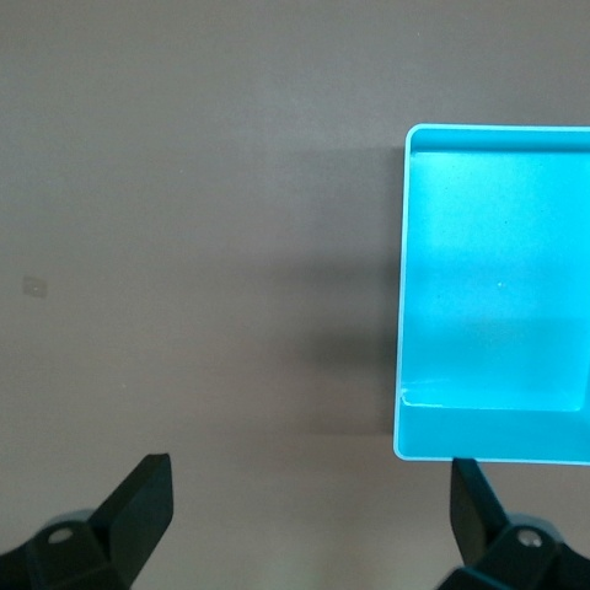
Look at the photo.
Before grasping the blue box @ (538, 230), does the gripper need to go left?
no
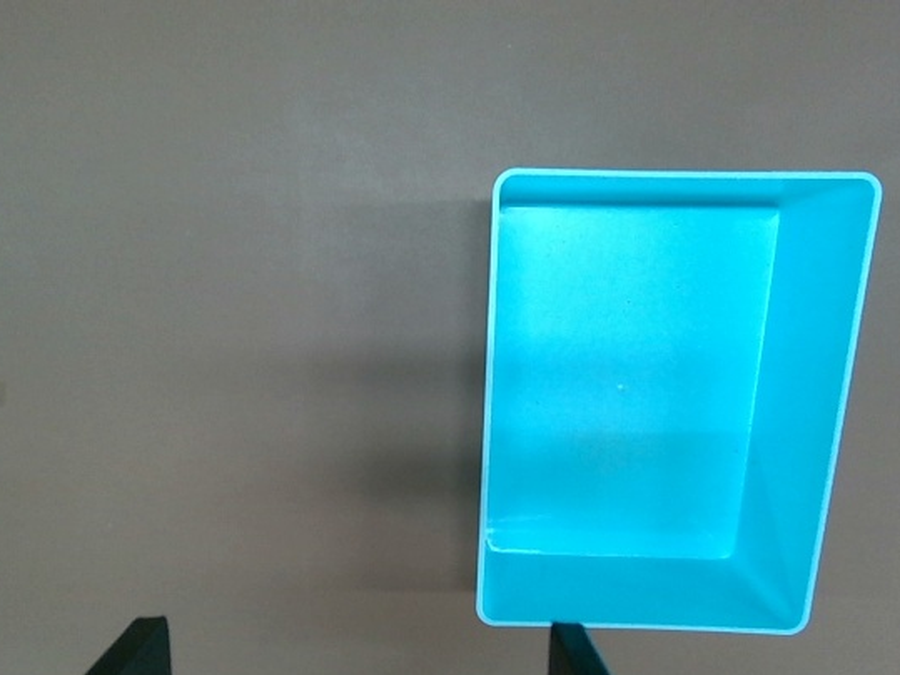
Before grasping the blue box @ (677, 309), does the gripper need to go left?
no
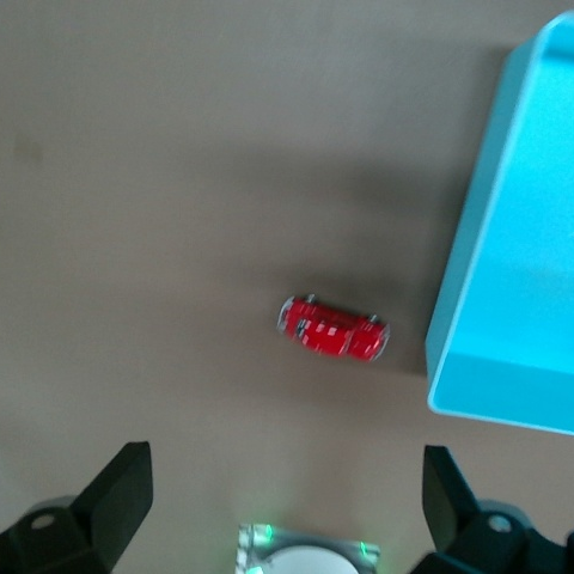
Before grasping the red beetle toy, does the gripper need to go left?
no
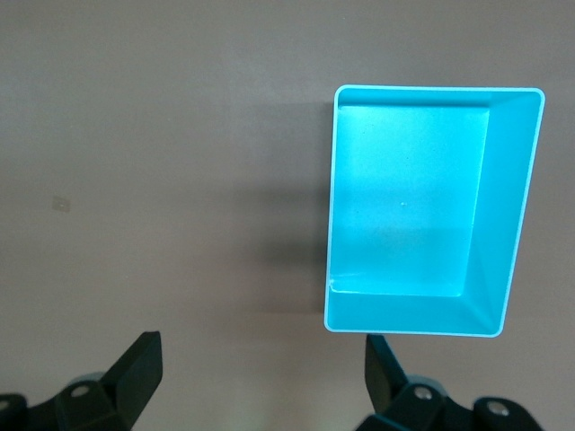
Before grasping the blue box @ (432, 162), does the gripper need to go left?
no
